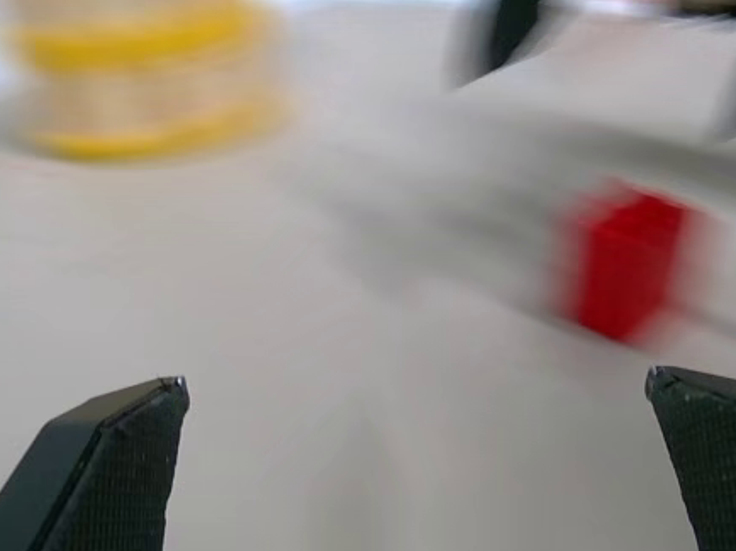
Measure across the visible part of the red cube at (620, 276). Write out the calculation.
Actual size ≈ 4.9 cm
Edge pixels: (601, 335), (649, 192)
Size in pixels = √((649 - 601)² + (335 - 192)²) = 151 px
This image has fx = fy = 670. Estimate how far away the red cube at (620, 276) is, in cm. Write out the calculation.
Distance = focal length · actual size / size in pixels = 670 · 4.9 / 151 = 21.7 cm
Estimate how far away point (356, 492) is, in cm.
18.3
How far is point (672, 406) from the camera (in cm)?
9.4
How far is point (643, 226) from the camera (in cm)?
21.1
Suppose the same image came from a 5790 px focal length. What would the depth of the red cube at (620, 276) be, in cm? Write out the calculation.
Distance = focal length · actual size / size in pixels = 5790 · 4.9 / 151 = 187.9 cm
